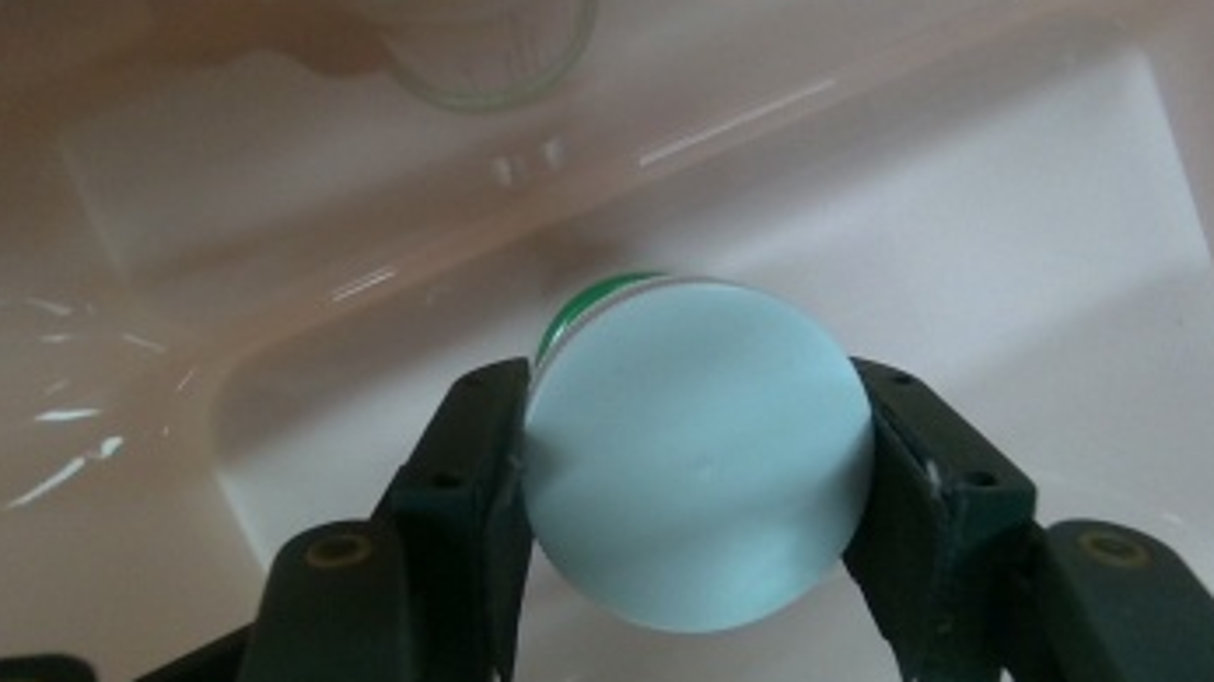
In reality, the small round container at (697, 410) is 3.9 cm wide.
